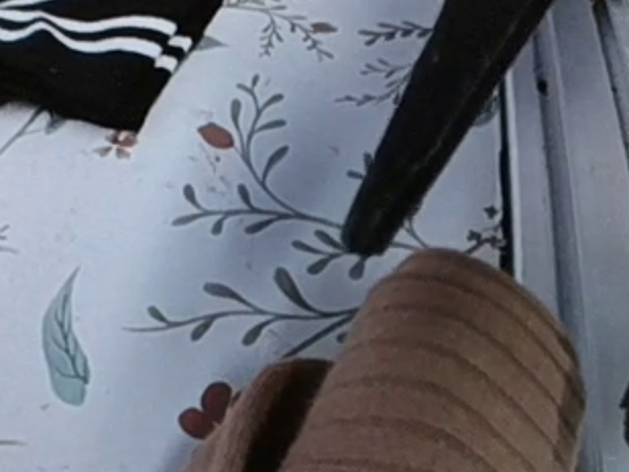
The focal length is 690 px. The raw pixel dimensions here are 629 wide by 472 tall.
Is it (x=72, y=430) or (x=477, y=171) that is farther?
(x=477, y=171)

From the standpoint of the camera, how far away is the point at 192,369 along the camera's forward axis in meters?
0.14

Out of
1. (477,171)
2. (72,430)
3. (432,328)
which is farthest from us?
(477,171)

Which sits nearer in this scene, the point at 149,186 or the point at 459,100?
the point at 459,100

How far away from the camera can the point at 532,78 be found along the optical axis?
0.711ft

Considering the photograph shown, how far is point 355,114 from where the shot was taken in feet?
0.63

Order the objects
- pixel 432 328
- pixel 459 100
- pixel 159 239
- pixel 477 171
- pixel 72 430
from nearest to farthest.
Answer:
pixel 459 100 < pixel 432 328 < pixel 72 430 < pixel 159 239 < pixel 477 171

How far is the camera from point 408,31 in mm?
221

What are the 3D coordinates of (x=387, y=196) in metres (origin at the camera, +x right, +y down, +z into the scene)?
(0.009, -0.005, 0.083)

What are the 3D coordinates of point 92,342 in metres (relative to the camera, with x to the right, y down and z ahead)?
(-0.046, 0.021, 0.138)

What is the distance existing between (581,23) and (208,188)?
0.16 meters

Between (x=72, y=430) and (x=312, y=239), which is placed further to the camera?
(x=312, y=239)

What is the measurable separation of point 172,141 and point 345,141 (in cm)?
4.5

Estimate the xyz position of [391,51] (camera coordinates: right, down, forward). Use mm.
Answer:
(23, -58, 212)

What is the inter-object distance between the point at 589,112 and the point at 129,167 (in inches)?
5.55

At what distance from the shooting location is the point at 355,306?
5.98 inches

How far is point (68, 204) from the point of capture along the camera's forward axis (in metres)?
0.16

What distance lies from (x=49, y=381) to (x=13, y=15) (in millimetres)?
114

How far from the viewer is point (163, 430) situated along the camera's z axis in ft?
0.42

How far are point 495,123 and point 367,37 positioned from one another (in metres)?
0.05

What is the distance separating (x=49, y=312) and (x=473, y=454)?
0.10 metres

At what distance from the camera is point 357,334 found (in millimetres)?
106

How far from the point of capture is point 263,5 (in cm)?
21.9
